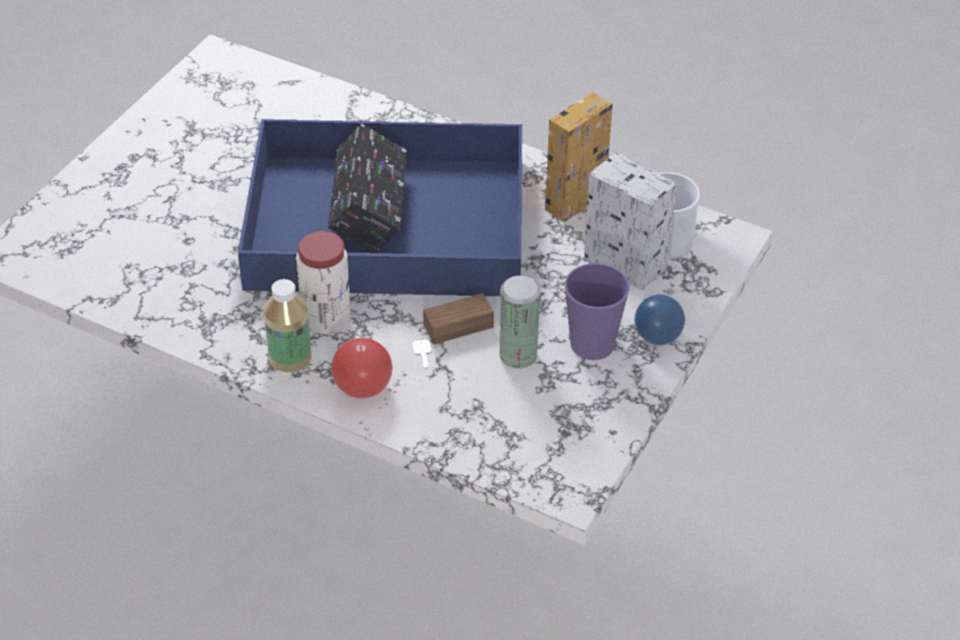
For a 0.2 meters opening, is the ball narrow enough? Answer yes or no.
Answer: yes
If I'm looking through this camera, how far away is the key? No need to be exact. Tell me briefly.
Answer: Approximately 2.4 meters.
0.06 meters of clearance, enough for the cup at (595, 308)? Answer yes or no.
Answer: no
